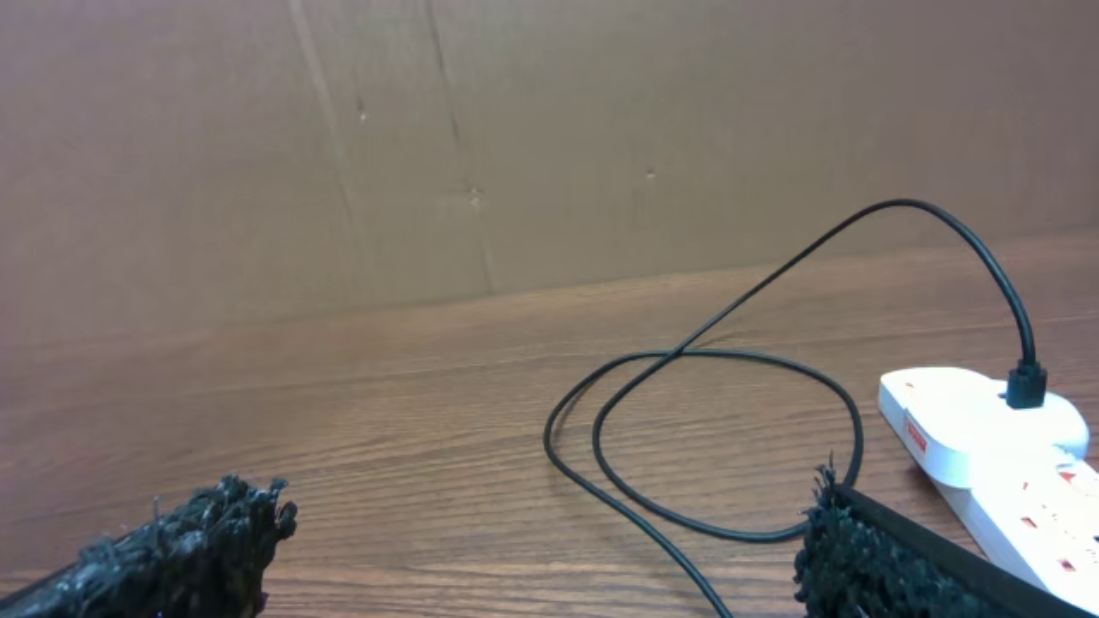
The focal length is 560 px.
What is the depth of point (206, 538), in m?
0.076
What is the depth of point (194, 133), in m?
0.609
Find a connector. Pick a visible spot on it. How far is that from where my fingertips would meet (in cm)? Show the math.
Where the fingertips would meet: pixel (543, 511), depth ~ 9.5 cm
Connector: pixel (1024, 397), depth ~ 26.7 cm
Ahead = object depth - fingertip depth = 26.7 - 9.5 = 17.2 cm
Right of the fingertips ~ 23.2 cm
Down from the fingertips ~ 0.9 cm
Straight-line distance = sqrt(ahead**2 + right**2 + down**2) = sqrt(17.2**2 + 23.2**2 + 0.9**2) = 28.9 cm
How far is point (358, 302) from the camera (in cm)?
67.4
